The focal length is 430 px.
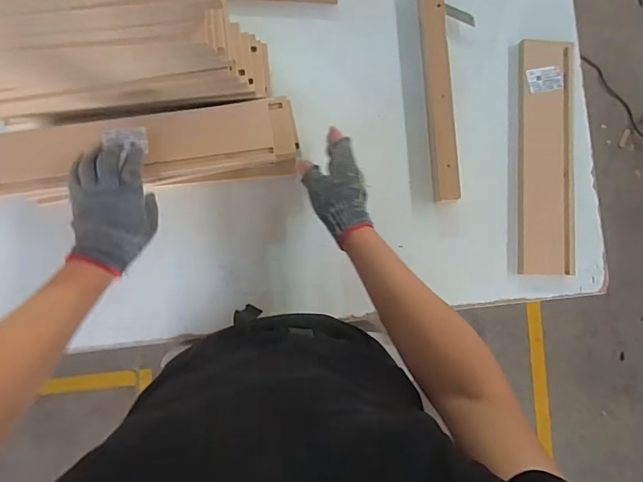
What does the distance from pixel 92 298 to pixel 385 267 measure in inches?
14.11

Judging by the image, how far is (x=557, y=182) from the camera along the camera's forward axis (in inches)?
27.42

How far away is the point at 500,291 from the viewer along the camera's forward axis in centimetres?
70.8

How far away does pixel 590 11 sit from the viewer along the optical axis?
1.612 m

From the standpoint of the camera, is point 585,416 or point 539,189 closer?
point 539,189

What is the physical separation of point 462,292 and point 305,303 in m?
0.268

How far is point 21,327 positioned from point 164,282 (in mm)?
245

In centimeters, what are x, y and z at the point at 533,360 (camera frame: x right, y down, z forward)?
(79.2, 44.3, 157.4)

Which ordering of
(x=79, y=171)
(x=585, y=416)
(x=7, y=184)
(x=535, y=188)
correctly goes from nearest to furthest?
(x=79, y=171) < (x=7, y=184) < (x=535, y=188) < (x=585, y=416)

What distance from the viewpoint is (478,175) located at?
2.338 feet

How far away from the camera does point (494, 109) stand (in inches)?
27.89

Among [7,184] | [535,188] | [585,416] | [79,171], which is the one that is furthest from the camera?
[585,416]

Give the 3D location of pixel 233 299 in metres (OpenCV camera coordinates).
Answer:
(-0.139, 0.093, 0.688)

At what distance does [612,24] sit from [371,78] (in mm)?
1457

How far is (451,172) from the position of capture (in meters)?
0.671

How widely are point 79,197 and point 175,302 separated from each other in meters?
0.218

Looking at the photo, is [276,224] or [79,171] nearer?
[79,171]

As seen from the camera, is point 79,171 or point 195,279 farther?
point 195,279

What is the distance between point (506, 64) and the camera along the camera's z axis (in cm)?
70.5

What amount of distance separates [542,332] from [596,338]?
0.199 metres

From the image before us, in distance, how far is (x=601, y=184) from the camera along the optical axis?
5.685 ft

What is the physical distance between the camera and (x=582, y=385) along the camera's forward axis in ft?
5.274

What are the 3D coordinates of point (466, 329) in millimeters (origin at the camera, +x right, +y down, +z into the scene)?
(162, 98, 472)
